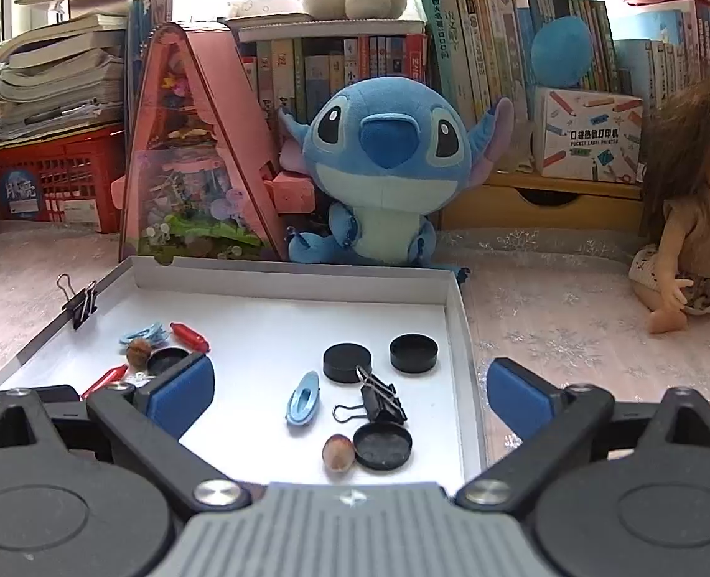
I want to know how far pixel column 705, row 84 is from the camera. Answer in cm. 29.7 centimetres
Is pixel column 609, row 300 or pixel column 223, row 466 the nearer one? pixel column 223, row 466
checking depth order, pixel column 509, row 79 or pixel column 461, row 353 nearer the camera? pixel column 461, row 353
